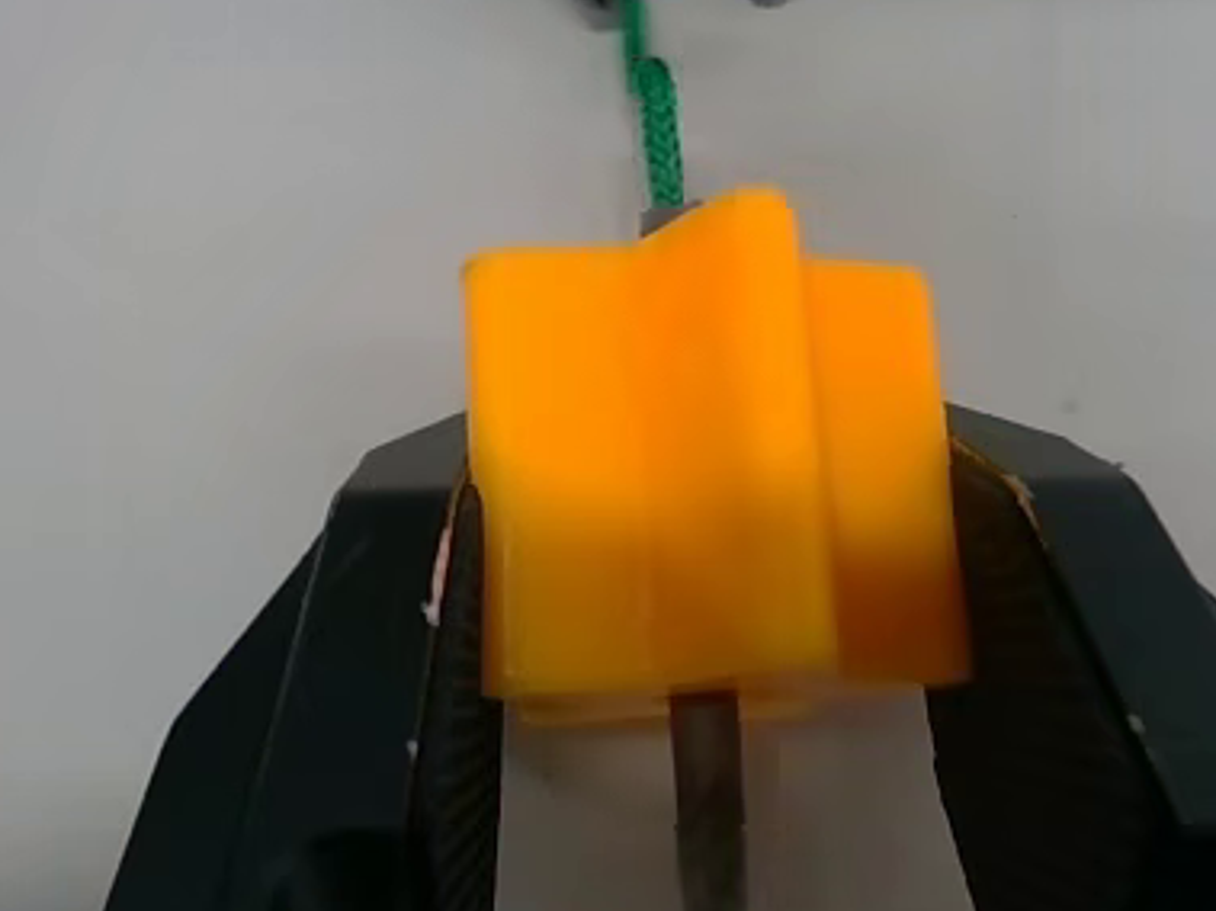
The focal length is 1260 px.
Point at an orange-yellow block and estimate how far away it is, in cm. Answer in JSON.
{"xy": [704, 408], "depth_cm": 7.9}
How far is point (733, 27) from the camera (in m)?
0.12
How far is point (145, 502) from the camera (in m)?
0.10
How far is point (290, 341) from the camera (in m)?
0.11
